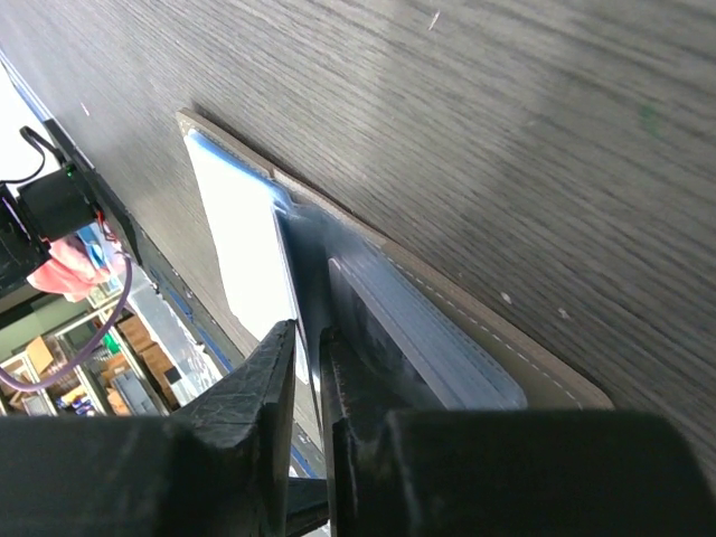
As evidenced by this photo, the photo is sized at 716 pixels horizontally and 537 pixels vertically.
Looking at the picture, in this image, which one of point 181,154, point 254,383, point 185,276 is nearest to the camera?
point 254,383

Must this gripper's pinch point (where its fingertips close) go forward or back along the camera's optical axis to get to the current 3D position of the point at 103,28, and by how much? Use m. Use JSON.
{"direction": "forward", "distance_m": 0.057}

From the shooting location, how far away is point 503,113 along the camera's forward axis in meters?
0.07

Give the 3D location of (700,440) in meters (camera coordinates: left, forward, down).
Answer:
(-0.053, 0.078, 0.027)

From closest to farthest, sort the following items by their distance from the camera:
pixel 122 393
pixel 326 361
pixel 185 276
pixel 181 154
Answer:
pixel 326 361
pixel 181 154
pixel 185 276
pixel 122 393

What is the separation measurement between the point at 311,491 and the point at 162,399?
387.0cm

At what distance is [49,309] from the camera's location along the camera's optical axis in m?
3.83

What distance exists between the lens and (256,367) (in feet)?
0.34

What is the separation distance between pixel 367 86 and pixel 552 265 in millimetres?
48

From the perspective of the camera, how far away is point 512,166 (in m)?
0.08

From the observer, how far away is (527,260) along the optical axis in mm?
86

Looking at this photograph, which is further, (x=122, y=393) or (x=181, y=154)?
(x=122, y=393)

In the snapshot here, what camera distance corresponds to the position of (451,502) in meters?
0.03

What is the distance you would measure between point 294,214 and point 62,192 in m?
0.43

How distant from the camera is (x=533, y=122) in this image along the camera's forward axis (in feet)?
0.24

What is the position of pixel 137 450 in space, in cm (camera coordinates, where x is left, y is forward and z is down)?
(1.5, 3.2, 1.3)

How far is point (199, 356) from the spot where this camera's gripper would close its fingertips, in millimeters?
380

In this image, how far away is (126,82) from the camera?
21.9 centimetres

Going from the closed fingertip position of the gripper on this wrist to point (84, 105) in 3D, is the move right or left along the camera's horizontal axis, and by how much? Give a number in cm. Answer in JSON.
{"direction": "left", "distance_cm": 17.5}

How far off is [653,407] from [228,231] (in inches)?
4.93

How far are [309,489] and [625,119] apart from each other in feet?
0.41

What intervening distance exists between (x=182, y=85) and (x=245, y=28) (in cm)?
6.1

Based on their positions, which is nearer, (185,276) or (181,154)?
(181,154)

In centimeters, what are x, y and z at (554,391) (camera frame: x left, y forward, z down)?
(-3.8, 9.7, 2.4)

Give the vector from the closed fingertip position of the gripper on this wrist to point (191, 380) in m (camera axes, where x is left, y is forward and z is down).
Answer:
(0.242, 0.580, 0.154)

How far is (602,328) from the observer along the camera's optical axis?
8.2cm

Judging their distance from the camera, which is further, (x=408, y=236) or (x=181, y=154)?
(x=181, y=154)
